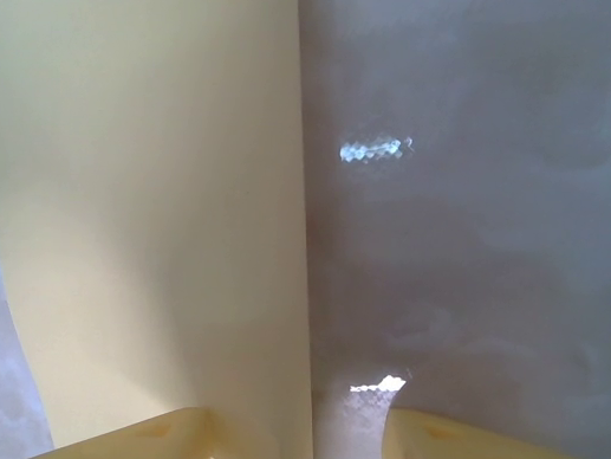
depth separation the surface at (530, 176) to the surface at (279, 327) (centimeters): 2.2
the surface at (145, 84) depth (centimeters): 8.8
real distance the surface at (530, 176) to the surface at (142, 10) (centimeters): 7.1
line length the surface at (322, 180) to the surface at (433, 276) (centimeters): 2.5
viewer distance to the surface at (433, 276) (centimeters): 7.9
sensor-to-surface at (142, 10) distance (centimeters): 8.4
the surface at (299, 381) camera distance (centimeters): 9.3
